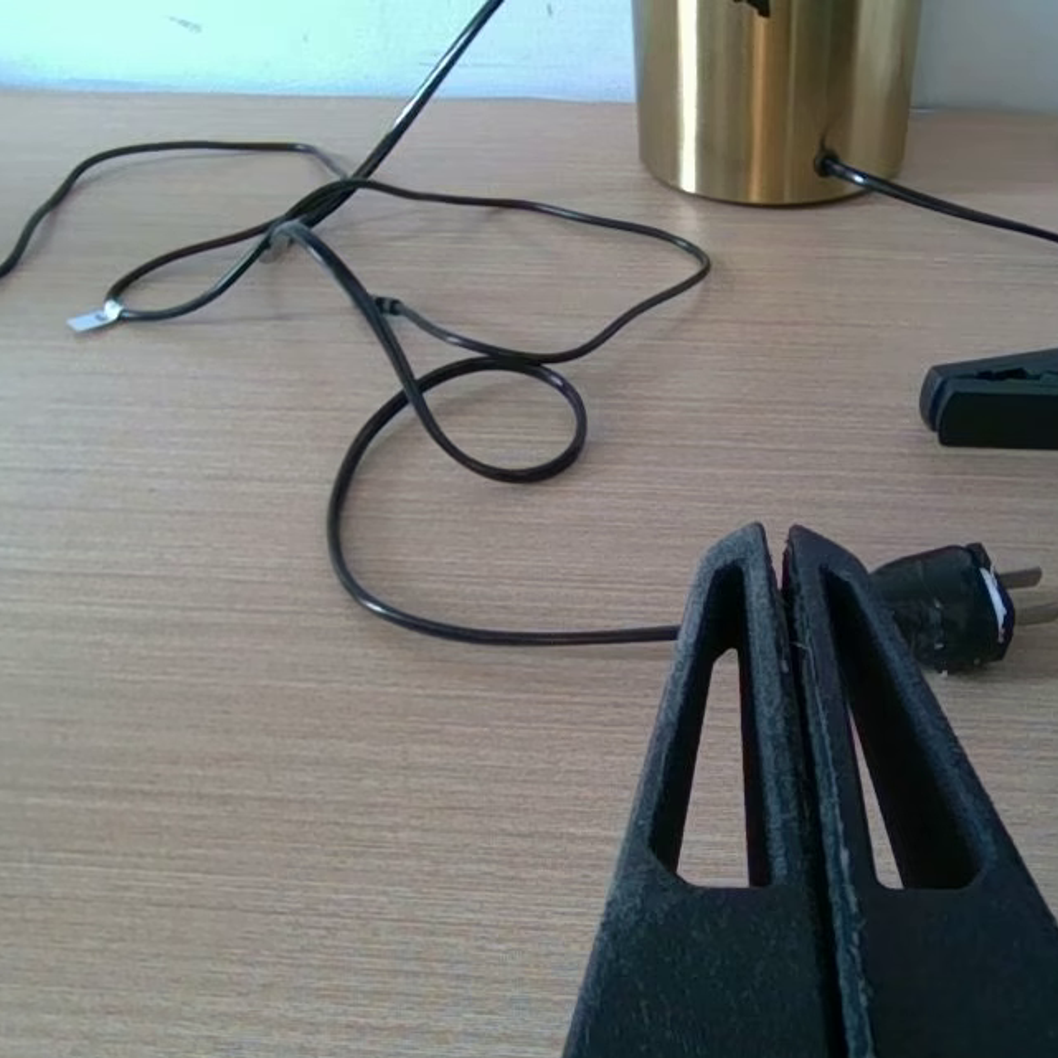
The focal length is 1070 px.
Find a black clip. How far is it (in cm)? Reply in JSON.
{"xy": [1009, 401], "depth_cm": 33.6}
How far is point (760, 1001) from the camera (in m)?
0.07
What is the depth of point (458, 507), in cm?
32.3
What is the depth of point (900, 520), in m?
0.32
